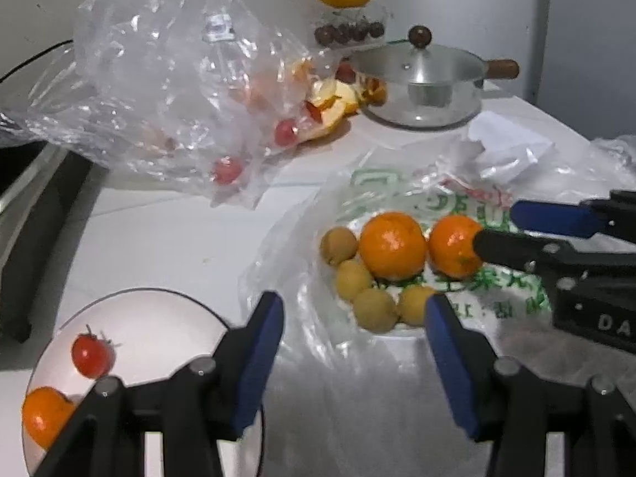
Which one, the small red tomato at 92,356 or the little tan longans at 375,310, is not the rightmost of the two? The small red tomato.
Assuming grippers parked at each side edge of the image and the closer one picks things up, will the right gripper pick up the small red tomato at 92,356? No.
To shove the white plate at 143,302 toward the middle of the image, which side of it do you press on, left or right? Left.
